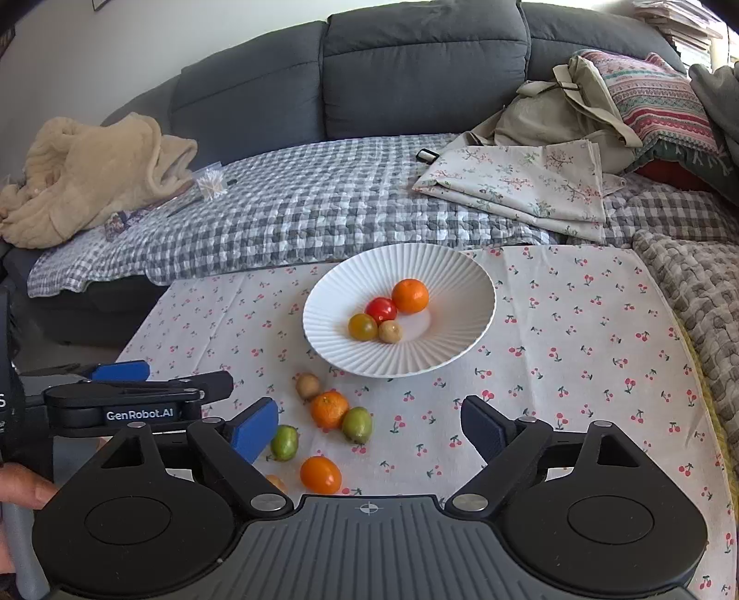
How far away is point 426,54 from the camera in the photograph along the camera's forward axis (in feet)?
2.323

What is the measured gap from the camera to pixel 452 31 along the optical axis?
661 millimetres

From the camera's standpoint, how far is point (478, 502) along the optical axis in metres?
0.057

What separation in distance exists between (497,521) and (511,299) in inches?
15.01

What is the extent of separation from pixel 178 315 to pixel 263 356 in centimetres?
22.0

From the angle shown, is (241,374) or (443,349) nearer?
(443,349)

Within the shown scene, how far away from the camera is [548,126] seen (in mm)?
559

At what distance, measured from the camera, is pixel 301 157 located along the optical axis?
32.25 inches

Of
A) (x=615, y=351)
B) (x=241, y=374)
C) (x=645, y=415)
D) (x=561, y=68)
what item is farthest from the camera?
(x=561, y=68)

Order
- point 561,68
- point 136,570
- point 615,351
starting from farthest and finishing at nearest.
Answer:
point 561,68, point 615,351, point 136,570

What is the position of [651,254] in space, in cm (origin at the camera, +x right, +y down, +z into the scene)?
(39.0, -9.1, 35.5)

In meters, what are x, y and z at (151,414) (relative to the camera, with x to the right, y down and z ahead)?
(-0.117, 0.051, 0.153)

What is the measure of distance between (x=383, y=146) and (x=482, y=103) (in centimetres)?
28.6

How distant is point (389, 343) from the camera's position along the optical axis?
37.9cm

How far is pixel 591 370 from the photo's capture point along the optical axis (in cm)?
30.0

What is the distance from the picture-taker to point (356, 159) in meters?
0.733

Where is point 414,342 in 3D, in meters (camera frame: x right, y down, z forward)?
(0.048, 0.025, 0.370)

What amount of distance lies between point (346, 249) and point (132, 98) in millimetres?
1524

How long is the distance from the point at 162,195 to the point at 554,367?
1.104 m

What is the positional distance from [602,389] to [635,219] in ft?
1.037

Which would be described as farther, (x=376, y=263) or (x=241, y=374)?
(x=376, y=263)

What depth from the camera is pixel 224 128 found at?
0.924 meters
